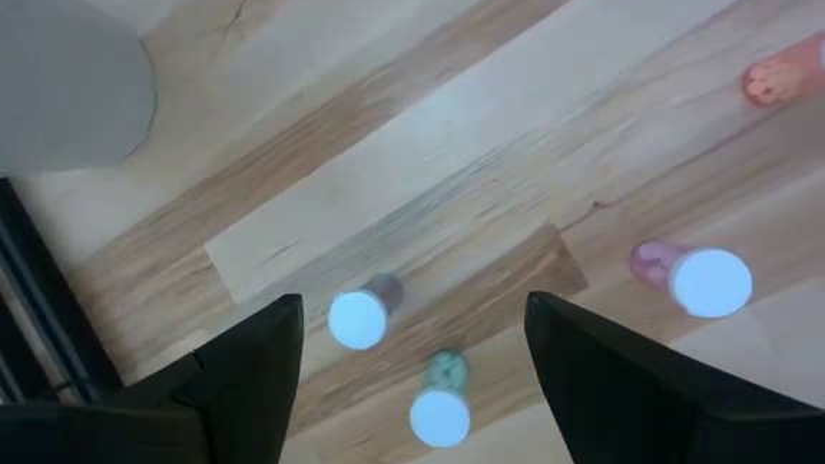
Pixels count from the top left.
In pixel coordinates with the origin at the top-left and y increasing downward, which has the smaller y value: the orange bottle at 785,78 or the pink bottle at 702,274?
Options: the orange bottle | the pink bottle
the orange bottle
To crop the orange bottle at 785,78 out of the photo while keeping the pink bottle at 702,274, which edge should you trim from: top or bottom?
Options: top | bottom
top
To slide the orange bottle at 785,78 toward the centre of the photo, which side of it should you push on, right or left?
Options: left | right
right
